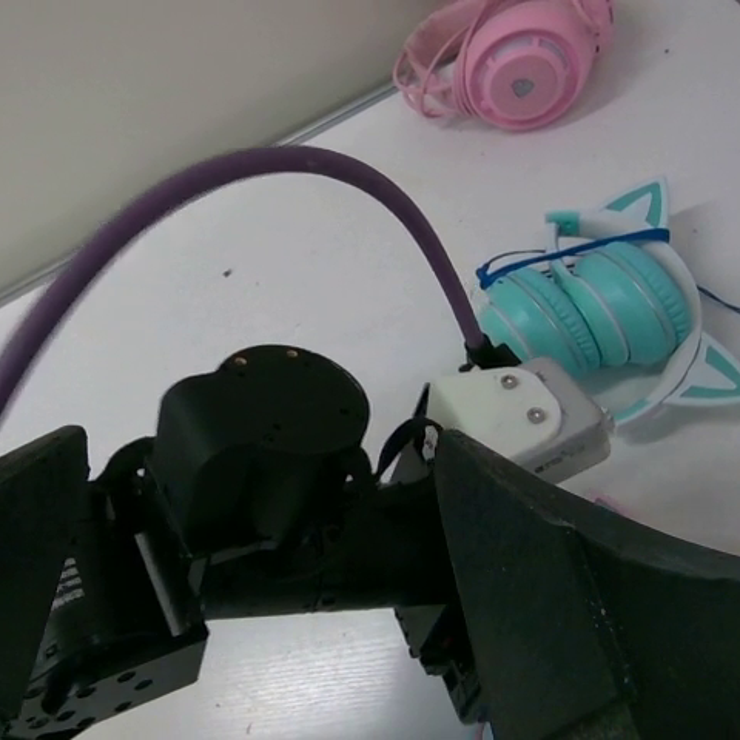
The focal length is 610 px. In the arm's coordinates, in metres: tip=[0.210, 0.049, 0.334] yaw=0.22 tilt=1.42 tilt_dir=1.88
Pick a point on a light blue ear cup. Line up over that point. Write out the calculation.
Light blue ear cup: pixel (531, 316)
Going straight down, the gripper lands at: (435, 555)
Error right in the picture ≈ 0.049 m
Error up in the picture ≈ 0.173 m
Picture right, in the arm's axes = (cos(yaw), sin(yaw)) = (cos(0.22), sin(0.22)) = (0.976, 0.218)
Picture up, in the arm's axes = (-sin(yaw), cos(yaw)) = (-0.218, 0.976)
Move = error right * picture right + error up * picture up = 0.049 * (0.976, 0.218) + 0.173 * (-0.218, 0.976) = (0.010, 0.180) m
New position = tip + move = (0.210, 0.049) + (0.010, 0.180) = (0.220, 0.229) m
Length of the move = sqrt(0.010^2 + 0.180^2) = 0.180 m
Already lined up (within 0.02 m)? 0.180 >= 0.02, so no
